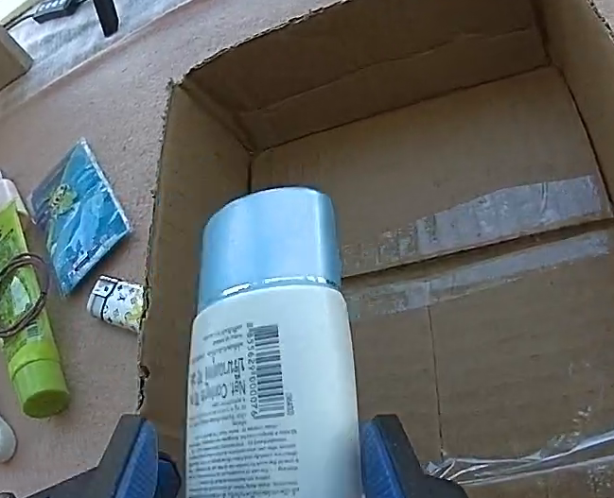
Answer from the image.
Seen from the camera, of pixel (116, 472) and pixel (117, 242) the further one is pixel (117, 242).
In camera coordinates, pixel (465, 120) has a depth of 24.1 cm.
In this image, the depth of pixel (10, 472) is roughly 28.3 cm.
